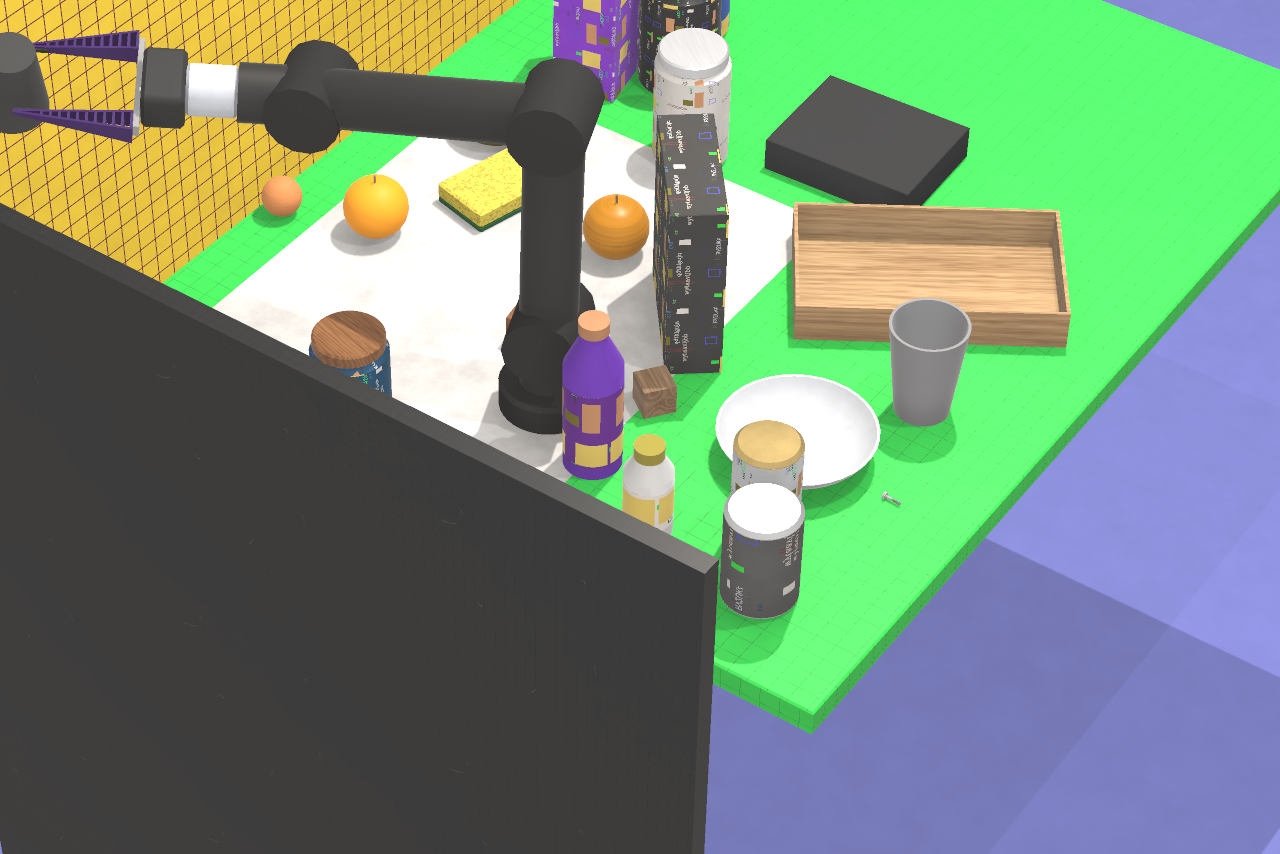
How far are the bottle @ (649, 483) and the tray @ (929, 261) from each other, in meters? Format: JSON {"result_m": 0.52}
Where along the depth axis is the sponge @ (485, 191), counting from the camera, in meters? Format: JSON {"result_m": 3.39}
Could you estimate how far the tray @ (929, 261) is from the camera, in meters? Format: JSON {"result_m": 3.35}
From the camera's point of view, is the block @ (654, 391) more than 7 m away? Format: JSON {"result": false}
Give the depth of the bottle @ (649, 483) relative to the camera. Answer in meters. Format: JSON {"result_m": 2.99}
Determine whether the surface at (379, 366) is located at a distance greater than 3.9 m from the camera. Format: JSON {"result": false}
